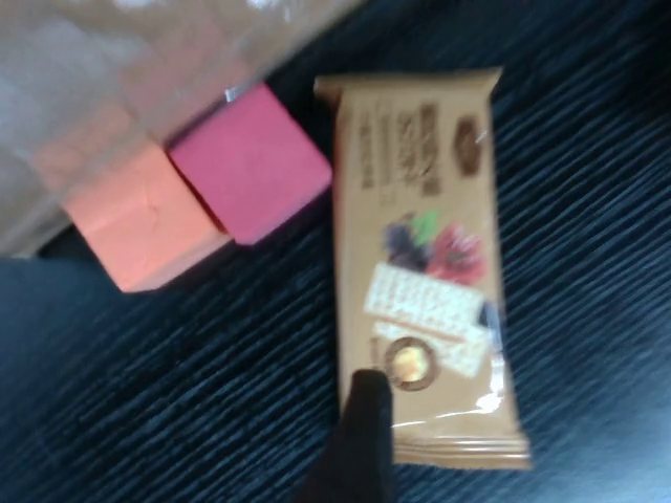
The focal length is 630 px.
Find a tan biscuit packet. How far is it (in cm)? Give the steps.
Position in the image: (420, 299)
Edge pixels: (407, 77), (437, 465)
Span in the image = √((437 - 407)² + (465 - 77)²) = 389 px
Actual span ≈ 12.8 cm
Depth = focal length × actual span / span in the image = 630 × 12.8 / 389 = 20.7 cm
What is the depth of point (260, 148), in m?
0.201
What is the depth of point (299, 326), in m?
0.223
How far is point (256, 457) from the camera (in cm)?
8.1
